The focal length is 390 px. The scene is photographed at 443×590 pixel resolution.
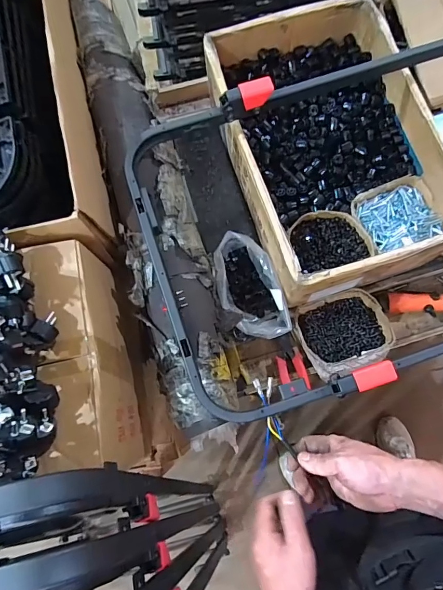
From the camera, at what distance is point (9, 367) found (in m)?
0.453

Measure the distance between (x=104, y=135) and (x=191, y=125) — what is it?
0.529ft

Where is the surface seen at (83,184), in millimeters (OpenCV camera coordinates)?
(-207, -166, 597)

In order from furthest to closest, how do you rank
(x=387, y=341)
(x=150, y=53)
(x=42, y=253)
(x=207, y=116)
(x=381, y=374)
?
(x=150, y=53)
(x=387, y=341)
(x=207, y=116)
(x=42, y=253)
(x=381, y=374)

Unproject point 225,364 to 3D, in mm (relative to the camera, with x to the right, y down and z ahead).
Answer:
(7, 114, 630)

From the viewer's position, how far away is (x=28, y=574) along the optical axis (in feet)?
1.299

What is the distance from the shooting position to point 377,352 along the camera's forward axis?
0.689 metres

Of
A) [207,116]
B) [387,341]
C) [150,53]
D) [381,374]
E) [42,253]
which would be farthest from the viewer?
[150,53]

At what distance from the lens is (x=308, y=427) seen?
52.43 inches

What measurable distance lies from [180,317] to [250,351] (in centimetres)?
27.8

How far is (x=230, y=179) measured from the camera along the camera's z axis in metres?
0.878

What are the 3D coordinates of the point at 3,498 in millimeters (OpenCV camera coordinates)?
(-222, 209, 406)

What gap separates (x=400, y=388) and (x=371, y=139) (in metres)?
0.916

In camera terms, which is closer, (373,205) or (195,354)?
(195,354)

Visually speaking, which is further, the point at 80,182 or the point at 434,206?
the point at 434,206

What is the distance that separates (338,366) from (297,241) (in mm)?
251

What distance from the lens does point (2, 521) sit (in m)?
0.393

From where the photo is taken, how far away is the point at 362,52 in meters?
0.824

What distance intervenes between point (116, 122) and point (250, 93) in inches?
9.47

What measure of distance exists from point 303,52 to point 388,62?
7.11 inches

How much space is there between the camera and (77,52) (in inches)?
29.00

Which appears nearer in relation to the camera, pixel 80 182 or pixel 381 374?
pixel 381 374

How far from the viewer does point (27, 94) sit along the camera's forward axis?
606 mm
